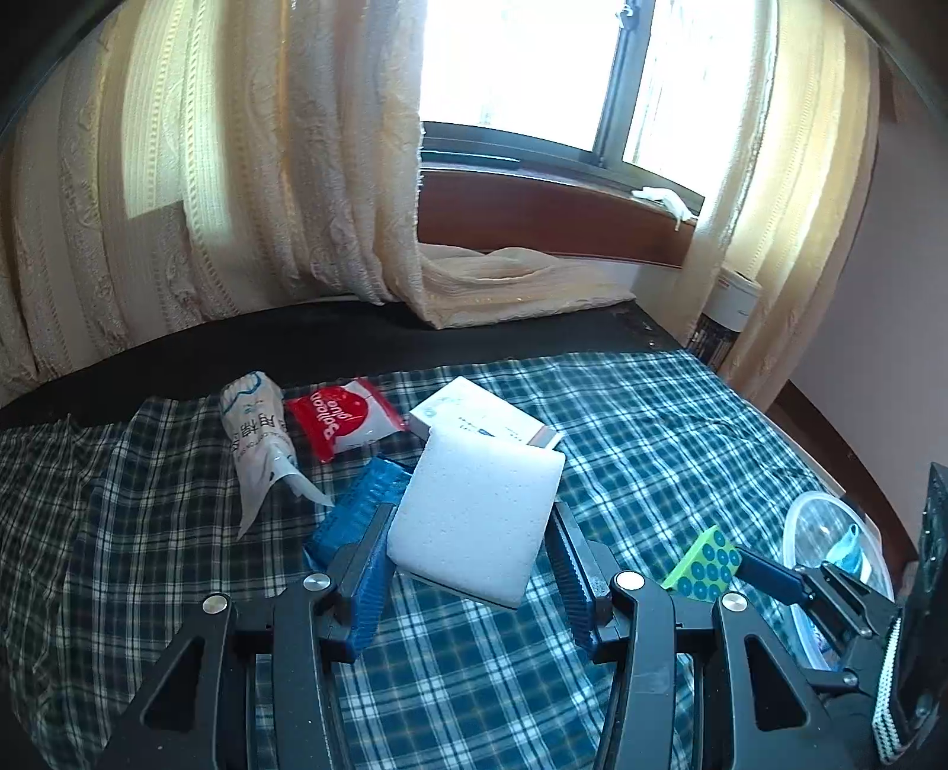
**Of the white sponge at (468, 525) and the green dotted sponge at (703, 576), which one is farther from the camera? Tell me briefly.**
Looks like the green dotted sponge.

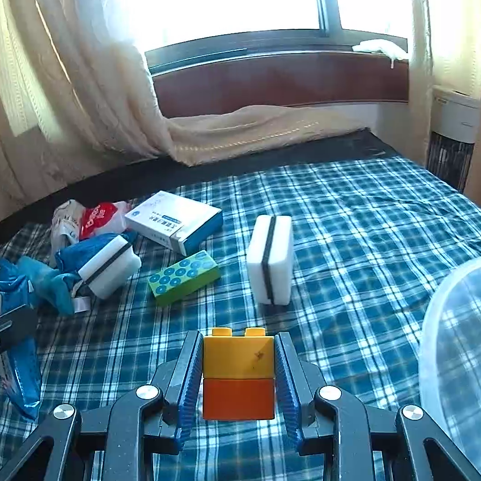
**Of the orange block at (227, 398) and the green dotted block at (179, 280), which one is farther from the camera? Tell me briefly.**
Looks like the green dotted block.

